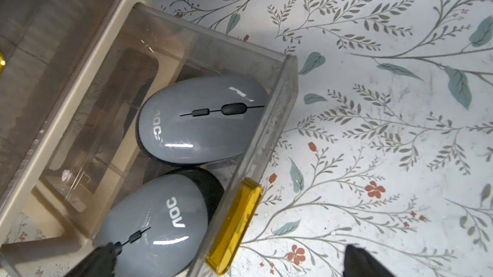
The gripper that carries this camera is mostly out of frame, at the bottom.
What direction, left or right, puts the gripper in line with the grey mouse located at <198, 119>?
It's left for the grey mouse located at <198, 119>.
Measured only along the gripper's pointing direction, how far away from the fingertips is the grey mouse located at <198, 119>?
The grey mouse located at <198, 119>: 4.4 inches.
